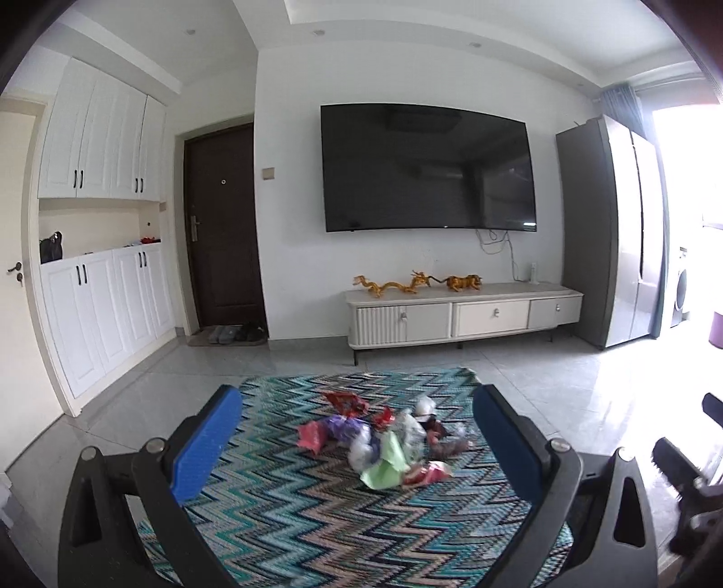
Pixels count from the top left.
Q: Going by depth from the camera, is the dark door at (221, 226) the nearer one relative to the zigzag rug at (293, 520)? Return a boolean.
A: false
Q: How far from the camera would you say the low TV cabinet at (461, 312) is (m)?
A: about 1.66 meters
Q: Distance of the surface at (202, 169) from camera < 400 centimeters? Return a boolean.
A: true
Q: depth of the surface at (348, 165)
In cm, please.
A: about 162 centimeters
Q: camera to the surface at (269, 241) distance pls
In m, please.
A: about 1.80 meters
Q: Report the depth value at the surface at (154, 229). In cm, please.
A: about 206 centimeters
